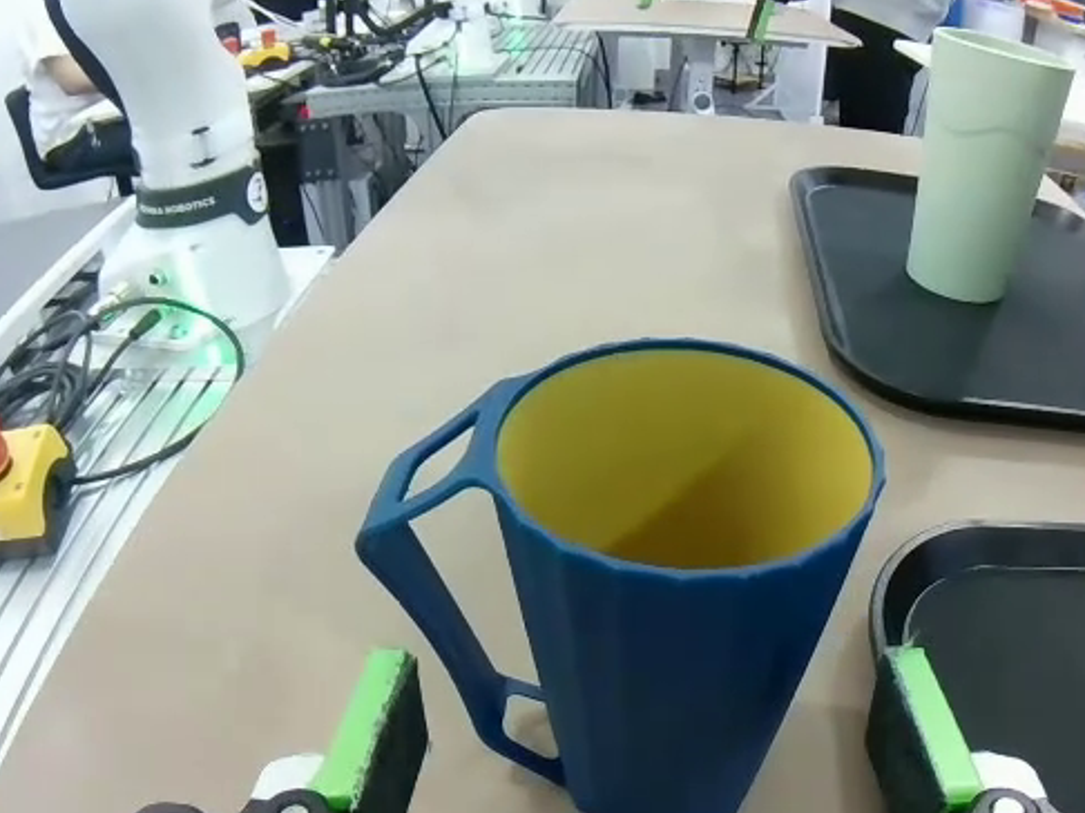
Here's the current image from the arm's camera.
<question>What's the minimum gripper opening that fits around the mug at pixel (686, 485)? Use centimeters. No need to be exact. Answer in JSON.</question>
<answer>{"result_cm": 10}</answer>
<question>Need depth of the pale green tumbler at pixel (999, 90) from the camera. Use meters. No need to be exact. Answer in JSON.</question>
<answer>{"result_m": 0.37}</answer>
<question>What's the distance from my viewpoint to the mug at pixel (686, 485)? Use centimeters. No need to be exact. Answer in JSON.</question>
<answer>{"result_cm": 20}</answer>
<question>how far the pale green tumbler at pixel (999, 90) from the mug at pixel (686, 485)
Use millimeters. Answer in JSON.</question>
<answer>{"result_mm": 326}</answer>
